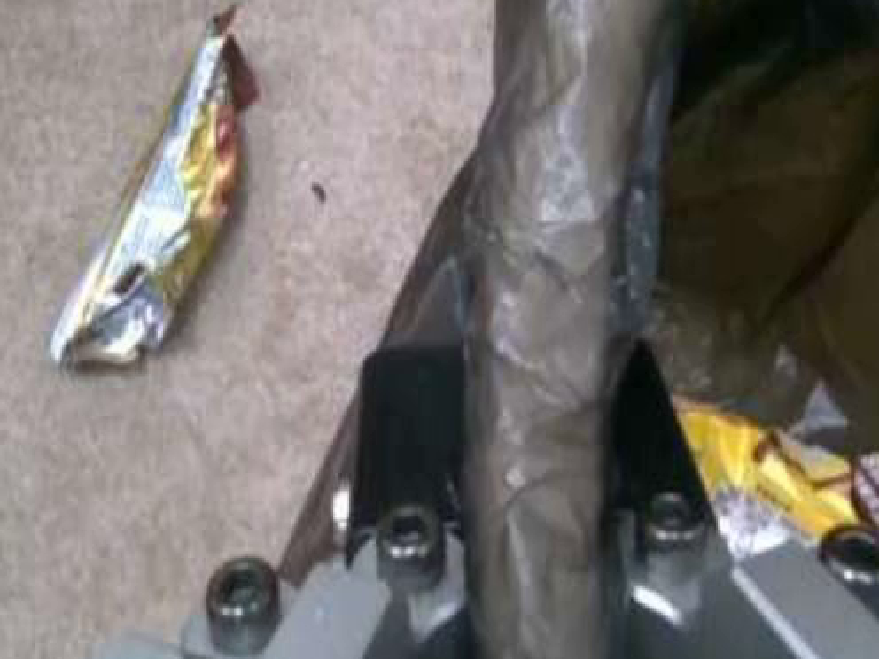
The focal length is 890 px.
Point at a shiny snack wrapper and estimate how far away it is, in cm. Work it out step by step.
Pixel: (172, 206)
Edge pixels: (93, 364), (247, 65)
Apparent size = √((247 - 93)² + (364 - 65)²) = 336 px
True size ≈ 18.6 cm
Depth = focal length · true size / apparent size = 890 · 18.6 / 336 = 49.3 cm
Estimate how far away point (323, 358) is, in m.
0.471
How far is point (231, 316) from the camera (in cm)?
48.0
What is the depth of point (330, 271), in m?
0.501
